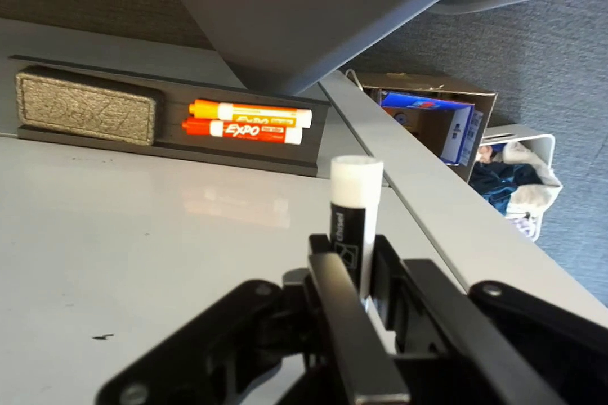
Measured from the camera, the bin near <528, 133> is 1315 mm away.
In camera coordinates, the eraser near <86, 107> has a depth of 392 mm.
By my estimate, the box near <421, 82> is 1174 mm from the camera.
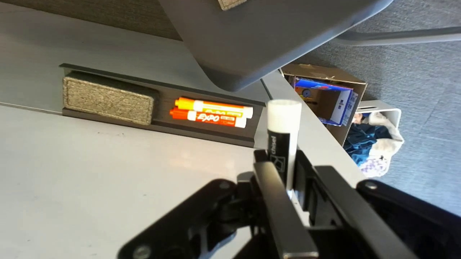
Measured from the camera, the cardboard box near <318, 70> is 1218 mm away.
In camera coordinates, the felt block near <108, 98> has a depth of 389 mm.
By my estimate, the white marker near <282, 140> is 145 mm from the camera.
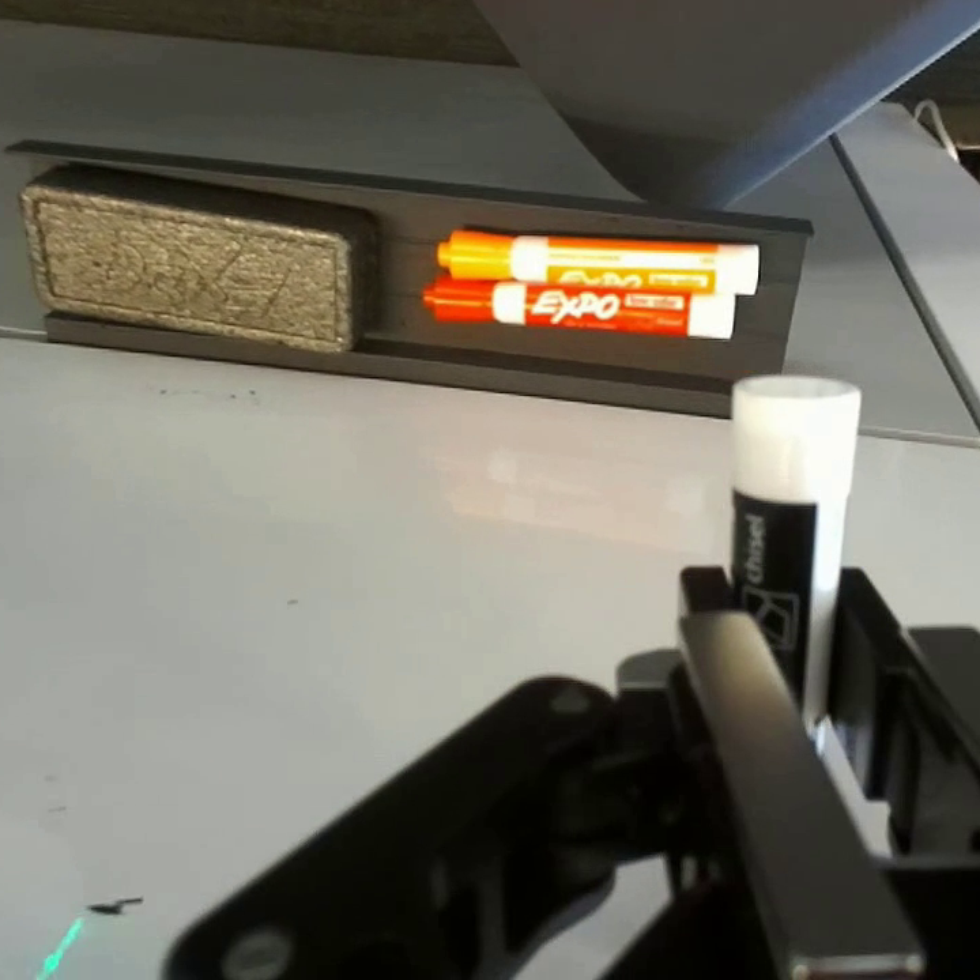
Measured from the camera, the white marker near <795, 436> is 140 mm away.
In camera coordinates, the eraser near <191, 260> has a depth of 383 mm.
